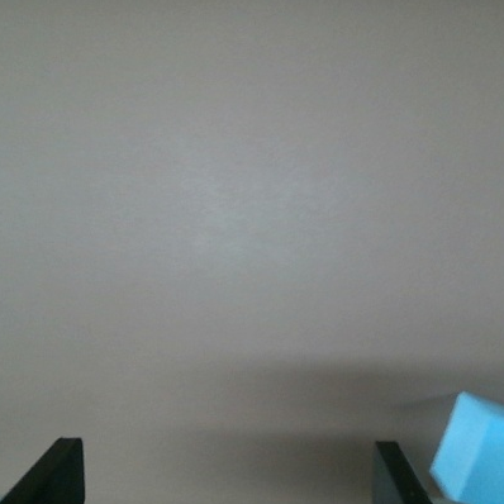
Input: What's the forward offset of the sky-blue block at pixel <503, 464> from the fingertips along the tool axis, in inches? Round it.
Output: Roughly 4 in ahead of the tips.
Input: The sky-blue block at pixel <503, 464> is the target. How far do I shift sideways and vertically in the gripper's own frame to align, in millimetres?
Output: It's 145 mm right and 58 mm down in the gripper's frame.
